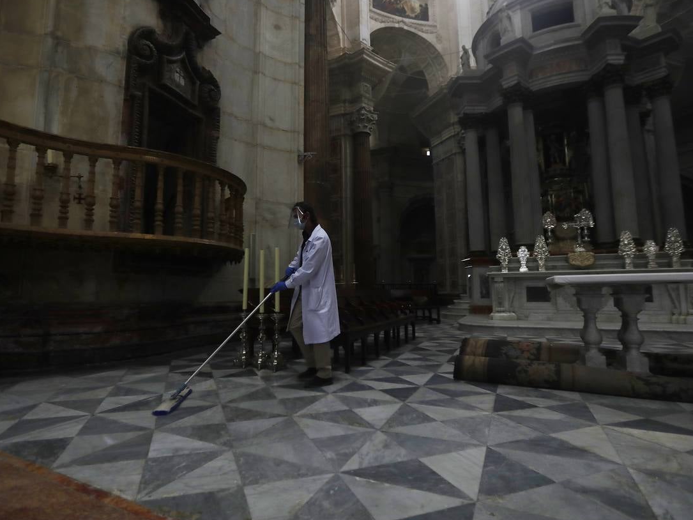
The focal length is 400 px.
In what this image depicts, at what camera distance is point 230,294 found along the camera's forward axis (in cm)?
706

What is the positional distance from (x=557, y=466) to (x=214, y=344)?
5556 mm

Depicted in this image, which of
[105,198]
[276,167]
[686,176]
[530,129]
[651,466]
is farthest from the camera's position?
[686,176]

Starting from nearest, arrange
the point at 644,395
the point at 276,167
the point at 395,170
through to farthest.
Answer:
the point at 644,395
the point at 276,167
the point at 395,170

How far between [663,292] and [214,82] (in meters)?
9.51

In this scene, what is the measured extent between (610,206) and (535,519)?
12420 millimetres

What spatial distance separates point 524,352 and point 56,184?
5.61 metres

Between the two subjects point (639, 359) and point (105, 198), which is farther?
point (105, 198)

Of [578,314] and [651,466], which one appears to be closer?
[651,466]

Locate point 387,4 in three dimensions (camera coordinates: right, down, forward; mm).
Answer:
(1738, -11168, 17244)

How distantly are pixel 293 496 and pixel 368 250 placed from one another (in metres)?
10.8

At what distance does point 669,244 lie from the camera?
9015mm

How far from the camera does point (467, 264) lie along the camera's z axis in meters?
12.9

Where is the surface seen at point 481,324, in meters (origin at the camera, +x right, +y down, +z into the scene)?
(2.85, 1.37, 8.71)

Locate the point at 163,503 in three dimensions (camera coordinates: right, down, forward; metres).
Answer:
(-0.76, 1.00, 1.61)

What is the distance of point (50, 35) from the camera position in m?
4.69

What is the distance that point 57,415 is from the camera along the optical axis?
2695 millimetres

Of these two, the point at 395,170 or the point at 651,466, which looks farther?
the point at 395,170

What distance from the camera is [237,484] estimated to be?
1800 mm

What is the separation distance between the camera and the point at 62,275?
4650 millimetres

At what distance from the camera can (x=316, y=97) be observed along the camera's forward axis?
8.76m

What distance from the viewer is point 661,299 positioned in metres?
8.37

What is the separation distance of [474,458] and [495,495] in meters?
0.40
